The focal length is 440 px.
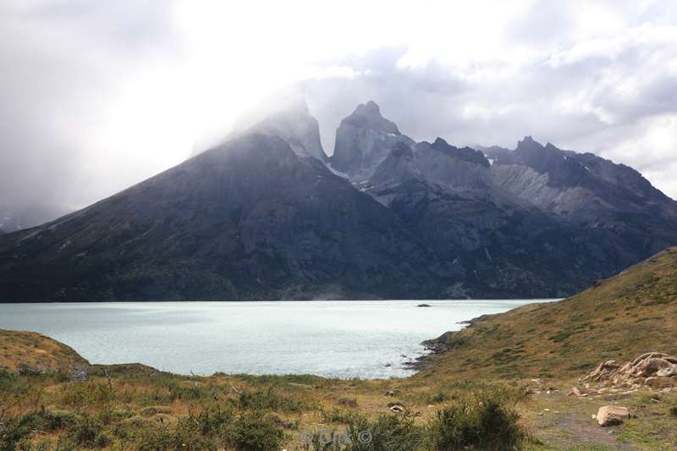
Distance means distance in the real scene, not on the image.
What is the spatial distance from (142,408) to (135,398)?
3122 mm

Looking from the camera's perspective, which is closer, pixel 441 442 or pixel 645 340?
pixel 441 442

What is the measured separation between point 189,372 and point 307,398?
36.5m

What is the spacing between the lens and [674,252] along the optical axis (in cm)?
6344

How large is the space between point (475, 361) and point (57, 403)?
46.1m

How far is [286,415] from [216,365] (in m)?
47.1

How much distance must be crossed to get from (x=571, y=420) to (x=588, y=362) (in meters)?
23.3

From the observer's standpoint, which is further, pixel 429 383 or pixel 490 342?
pixel 490 342

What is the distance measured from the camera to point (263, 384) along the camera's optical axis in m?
35.5

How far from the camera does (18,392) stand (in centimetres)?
2133

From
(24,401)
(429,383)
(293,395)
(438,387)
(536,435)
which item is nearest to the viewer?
(536,435)

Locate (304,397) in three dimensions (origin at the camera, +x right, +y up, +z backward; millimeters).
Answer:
(-2112, -10586, -27281)

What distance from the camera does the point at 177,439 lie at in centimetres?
1341

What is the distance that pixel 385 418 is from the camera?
47.3ft

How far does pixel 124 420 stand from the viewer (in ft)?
53.2

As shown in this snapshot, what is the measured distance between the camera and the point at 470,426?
569 inches

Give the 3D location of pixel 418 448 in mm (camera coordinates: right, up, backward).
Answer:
(2410, -6733, -13344)

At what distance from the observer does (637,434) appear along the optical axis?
15.1m

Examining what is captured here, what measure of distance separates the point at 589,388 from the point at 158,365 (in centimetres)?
5595

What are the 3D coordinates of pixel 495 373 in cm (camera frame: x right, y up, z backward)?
(1549, -1461, -4369)

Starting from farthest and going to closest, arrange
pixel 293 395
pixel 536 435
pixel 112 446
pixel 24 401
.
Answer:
1. pixel 293 395
2. pixel 24 401
3. pixel 536 435
4. pixel 112 446

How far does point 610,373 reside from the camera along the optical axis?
2822 cm
